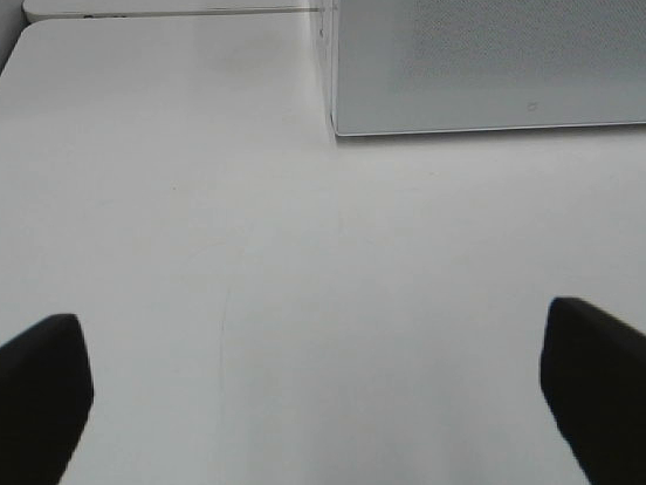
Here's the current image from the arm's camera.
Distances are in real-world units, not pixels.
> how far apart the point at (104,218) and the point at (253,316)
162 millimeters
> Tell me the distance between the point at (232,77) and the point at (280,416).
374 millimeters
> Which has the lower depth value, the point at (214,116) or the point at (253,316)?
The point at (253,316)
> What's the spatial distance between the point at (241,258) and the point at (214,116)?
181 millimeters
